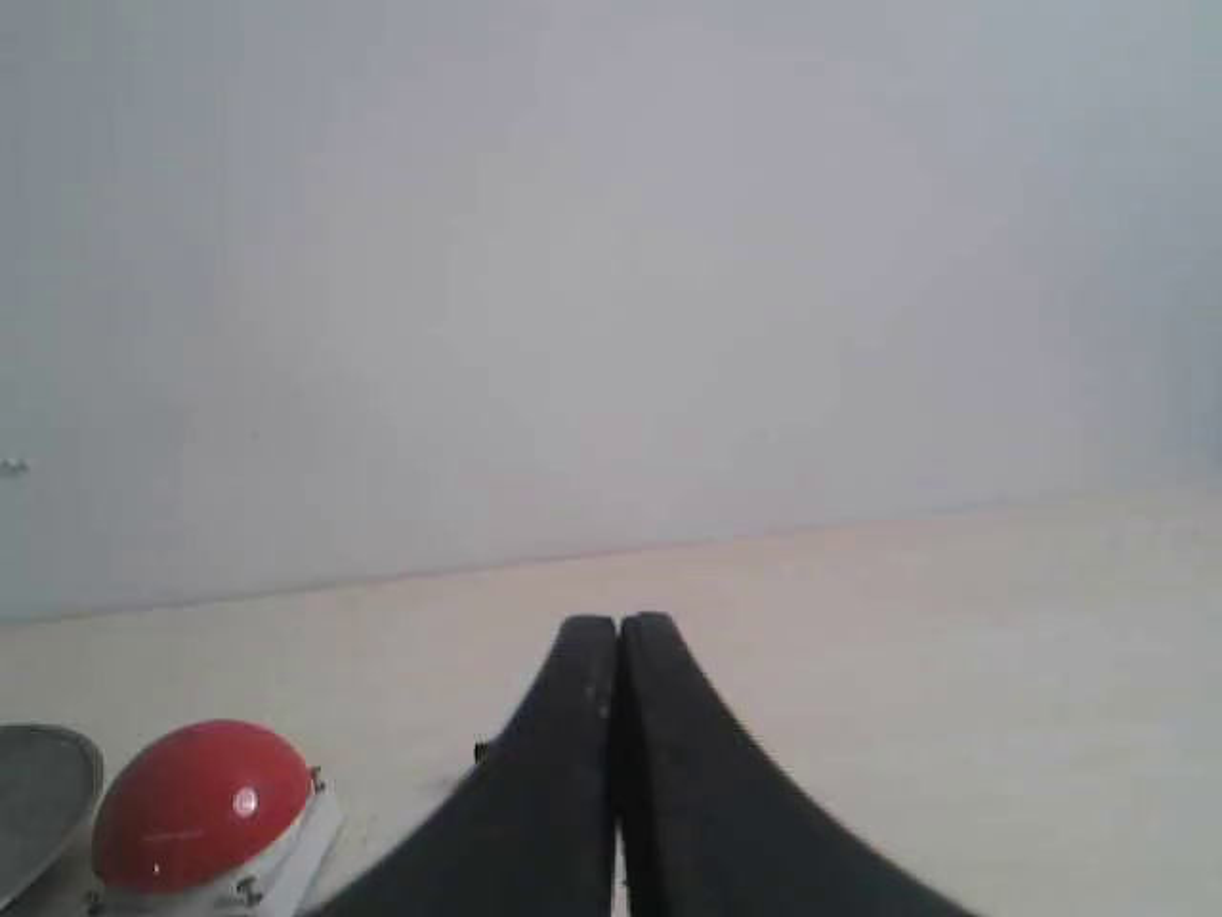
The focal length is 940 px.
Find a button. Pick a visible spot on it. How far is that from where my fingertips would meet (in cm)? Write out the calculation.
Where the fingertips would meet: at (620, 687), depth: about 12.0 cm
Button: at (201, 809), depth: about 39.5 cm
Ahead = object depth - fingertip depth = 39.5 - 12.0 = 27.5 cm
Right of the fingertips: about -17.1 cm
Down from the fingertips: about 12.7 cm
Straight-line distance = sqrt(ahead^2 + right^2 + down^2) = sqrt(27.5^2 + (-17.1)^2 + 12.7^2) = 34.8 cm
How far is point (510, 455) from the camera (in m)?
0.685
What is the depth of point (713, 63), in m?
0.594
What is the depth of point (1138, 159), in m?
0.622
